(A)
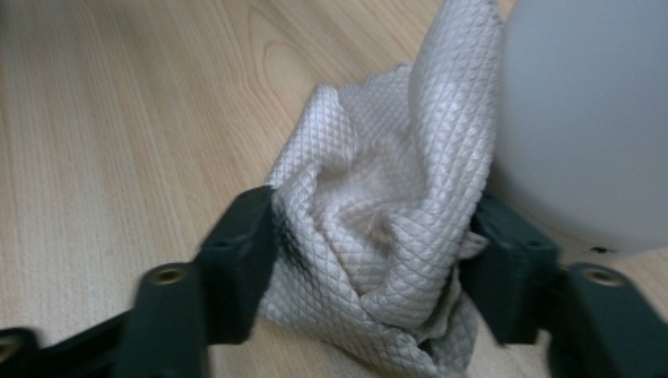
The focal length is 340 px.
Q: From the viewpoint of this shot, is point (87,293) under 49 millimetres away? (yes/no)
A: no
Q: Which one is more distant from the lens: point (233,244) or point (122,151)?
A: point (122,151)
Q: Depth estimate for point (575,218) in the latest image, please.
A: approximately 90 millimetres
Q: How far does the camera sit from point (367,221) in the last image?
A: approximately 88 millimetres
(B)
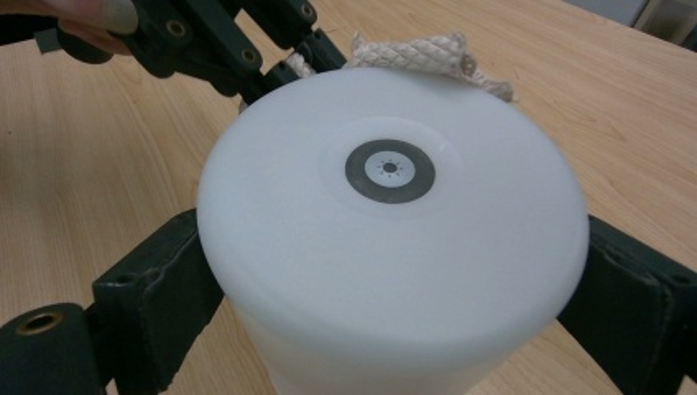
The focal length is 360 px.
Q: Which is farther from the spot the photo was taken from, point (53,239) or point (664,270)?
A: point (53,239)
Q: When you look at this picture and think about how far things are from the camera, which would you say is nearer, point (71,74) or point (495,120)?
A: point (495,120)
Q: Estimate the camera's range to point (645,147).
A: approximately 263 millimetres
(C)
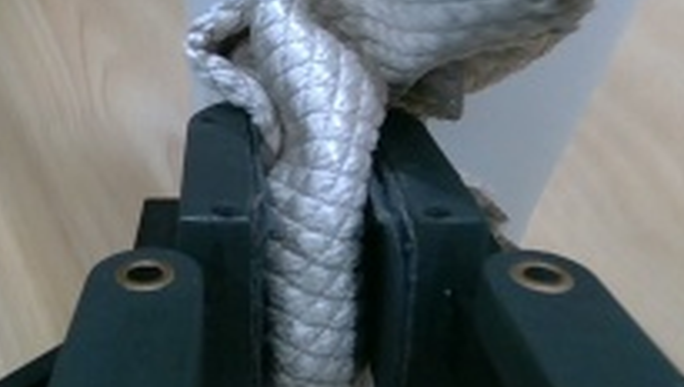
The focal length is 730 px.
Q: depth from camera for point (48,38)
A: approximately 245 millimetres
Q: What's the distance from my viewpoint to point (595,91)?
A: approximately 251 millimetres
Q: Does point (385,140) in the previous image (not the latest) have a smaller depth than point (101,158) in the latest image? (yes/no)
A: yes
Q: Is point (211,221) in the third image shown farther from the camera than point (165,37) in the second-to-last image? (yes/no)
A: no
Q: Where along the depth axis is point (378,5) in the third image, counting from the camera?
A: approximately 85 millimetres
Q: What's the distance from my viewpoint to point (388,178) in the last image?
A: approximately 87 millimetres
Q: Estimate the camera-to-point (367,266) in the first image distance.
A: approximately 81 millimetres
